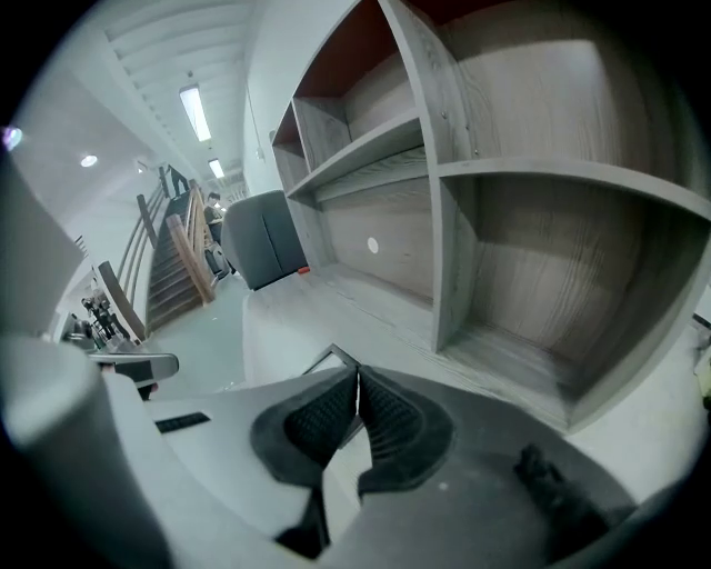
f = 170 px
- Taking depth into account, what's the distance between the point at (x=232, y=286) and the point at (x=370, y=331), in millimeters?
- It's about 2741 millimeters.
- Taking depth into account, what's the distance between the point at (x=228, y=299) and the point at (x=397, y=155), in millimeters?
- It's about 2390 millimeters.
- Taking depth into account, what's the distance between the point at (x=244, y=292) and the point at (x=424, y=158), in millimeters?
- It's about 2309 millimeters.
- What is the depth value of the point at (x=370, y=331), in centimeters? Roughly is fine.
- 35 centimeters, roughly.
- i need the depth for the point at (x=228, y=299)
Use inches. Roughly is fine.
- Estimated at 72 inches.
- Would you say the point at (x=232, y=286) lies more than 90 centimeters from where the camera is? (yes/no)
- Yes
